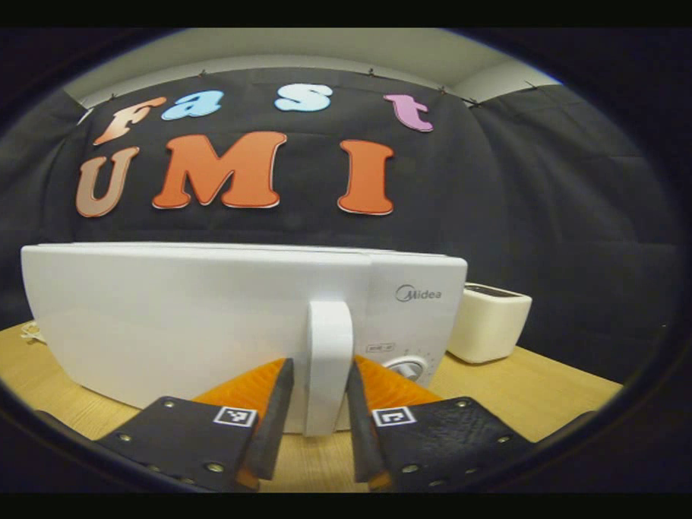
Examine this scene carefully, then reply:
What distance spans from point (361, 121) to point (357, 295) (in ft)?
2.604

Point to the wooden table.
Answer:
(519, 383)

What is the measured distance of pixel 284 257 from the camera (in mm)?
120

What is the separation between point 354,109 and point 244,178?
47.3 centimetres

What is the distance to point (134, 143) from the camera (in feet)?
1.715

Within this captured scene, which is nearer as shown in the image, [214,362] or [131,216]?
[214,362]

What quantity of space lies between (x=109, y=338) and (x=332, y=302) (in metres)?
0.166

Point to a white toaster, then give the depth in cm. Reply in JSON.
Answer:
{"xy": [488, 321], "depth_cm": 33.4}

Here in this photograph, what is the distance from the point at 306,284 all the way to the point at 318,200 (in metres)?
0.591

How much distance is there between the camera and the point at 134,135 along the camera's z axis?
0.522m

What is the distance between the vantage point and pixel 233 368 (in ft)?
0.405

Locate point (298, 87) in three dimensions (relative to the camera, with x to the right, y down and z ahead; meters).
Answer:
(-0.133, -0.705, 0.649)

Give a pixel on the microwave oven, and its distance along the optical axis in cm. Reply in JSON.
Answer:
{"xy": [185, 321], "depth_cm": 11.4}

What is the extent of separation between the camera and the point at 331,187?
68.1 cm

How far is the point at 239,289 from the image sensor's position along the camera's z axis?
0.385ft

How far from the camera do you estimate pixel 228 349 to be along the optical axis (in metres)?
0.122

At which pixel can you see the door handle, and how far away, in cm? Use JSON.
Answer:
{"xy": [328, 367], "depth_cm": 11.2}

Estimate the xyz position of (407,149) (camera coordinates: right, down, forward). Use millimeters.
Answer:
(227, -430, 747)

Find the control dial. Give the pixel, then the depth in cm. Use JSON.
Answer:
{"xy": [407, 367], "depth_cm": 15.3}

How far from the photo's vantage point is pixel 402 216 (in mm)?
742

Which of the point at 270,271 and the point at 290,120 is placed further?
the point at 290,120

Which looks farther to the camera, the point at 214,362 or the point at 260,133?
the point at 260,133
